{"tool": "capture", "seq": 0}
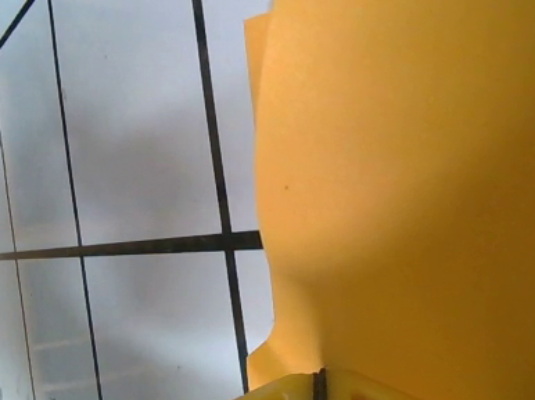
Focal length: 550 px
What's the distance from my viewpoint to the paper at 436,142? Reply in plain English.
About 7.3 cm from the camera.
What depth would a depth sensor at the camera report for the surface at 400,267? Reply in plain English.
The surface at 400,267 sits about 8.0 cm away.
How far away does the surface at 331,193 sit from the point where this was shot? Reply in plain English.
8.9 cm.
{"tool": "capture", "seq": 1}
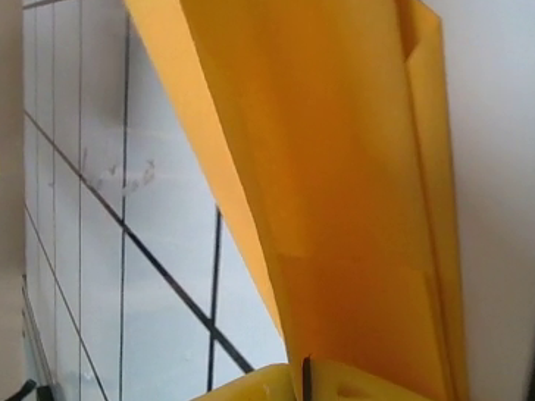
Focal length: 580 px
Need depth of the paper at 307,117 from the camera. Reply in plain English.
Around 9.2 cm.
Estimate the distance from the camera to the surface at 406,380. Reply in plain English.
Somewhere near 8.6 cm.
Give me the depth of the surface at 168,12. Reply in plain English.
It's 9.0 cm away.
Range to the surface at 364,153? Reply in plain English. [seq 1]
Approximately 8.5 cm.
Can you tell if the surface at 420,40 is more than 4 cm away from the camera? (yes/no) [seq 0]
yes
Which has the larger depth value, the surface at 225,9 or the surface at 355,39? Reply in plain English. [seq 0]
The surface at 225,9 is more distant.
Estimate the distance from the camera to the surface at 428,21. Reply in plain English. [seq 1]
Maybe 7.9 cm.
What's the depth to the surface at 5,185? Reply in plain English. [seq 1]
It's 63.9 cm away.
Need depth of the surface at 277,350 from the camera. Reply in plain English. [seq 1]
Roughly 13.1 cm.
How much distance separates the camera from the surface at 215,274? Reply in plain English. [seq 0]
The surface at 215,274 sits about 12.8 cm away.
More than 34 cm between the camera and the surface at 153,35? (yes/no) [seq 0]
no
